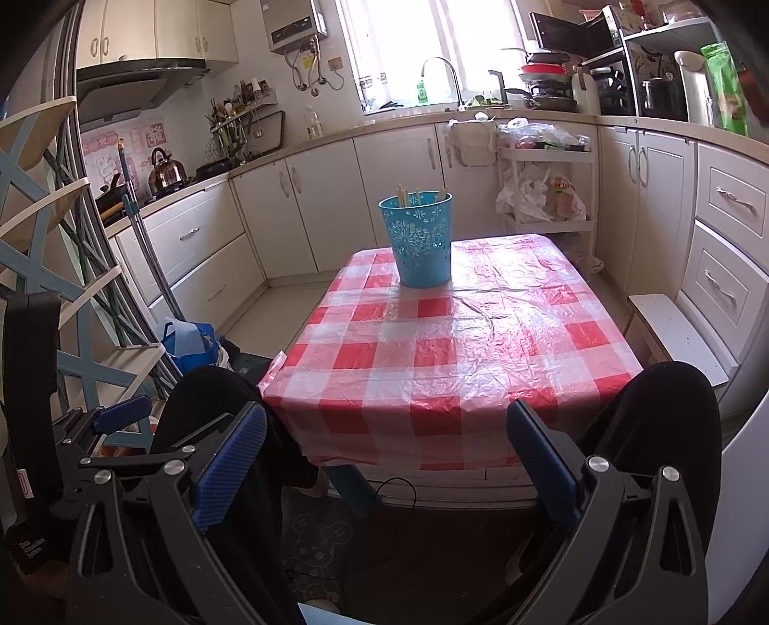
From this view, does the teal basket at x=420, y=229 appear narrower than 220mm? Answer yes or no. Yes
Could you check if the teal basket at x=420, y=229 is to the left or right of the kettle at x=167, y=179 in this image? Right
To be at the kettle, must the teal basket at x=420, y=229 go farther from the camera or closer to it? Farther
